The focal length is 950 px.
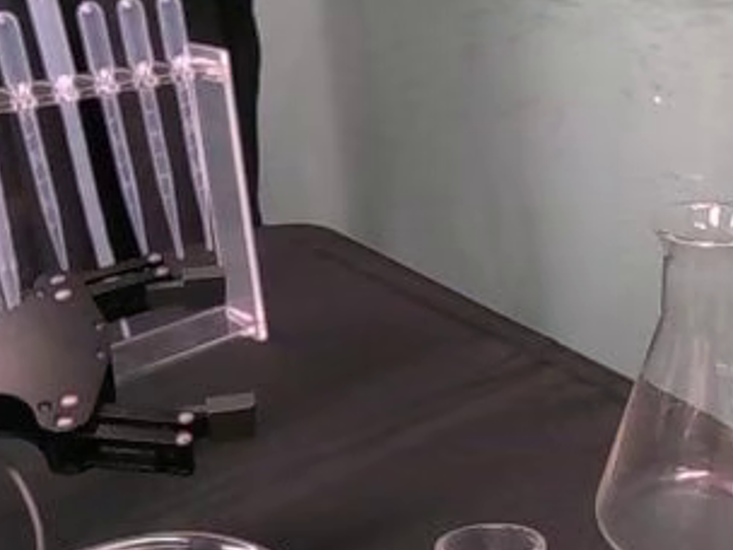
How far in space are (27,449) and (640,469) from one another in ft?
1.149

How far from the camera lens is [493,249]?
3.654 feet

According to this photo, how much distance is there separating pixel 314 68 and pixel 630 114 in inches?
24.33

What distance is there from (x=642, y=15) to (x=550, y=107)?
160 mm

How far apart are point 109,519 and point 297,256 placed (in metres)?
0.322

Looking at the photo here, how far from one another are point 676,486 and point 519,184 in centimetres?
68.5

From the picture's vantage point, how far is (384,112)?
1241mm

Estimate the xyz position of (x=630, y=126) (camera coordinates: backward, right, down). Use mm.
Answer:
(-864, 246, -138)

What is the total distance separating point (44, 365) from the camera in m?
0.369

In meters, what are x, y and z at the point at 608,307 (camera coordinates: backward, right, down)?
(-0.962, 0.252, 0.034)

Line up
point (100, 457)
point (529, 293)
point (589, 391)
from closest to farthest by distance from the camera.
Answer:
point (100, 457) < point (589, 391) < point (529, 293)

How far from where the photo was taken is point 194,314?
672mm

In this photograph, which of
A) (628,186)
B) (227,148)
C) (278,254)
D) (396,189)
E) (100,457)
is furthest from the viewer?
(396,189)

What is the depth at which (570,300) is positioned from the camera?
101.6 cm

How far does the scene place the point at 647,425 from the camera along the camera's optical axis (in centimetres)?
38.6

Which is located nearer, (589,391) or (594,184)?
(589,391)

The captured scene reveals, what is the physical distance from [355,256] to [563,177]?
0.999 feet

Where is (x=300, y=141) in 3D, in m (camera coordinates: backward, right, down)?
(-1.476, -0.097, -0.204)

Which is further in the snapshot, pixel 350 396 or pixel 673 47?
pixel 673 47

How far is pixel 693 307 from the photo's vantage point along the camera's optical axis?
362 millimetres

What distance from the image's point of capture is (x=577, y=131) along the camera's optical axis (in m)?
0.930

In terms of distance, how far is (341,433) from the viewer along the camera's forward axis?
0.541m

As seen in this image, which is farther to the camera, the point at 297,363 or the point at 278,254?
the point at 278,254
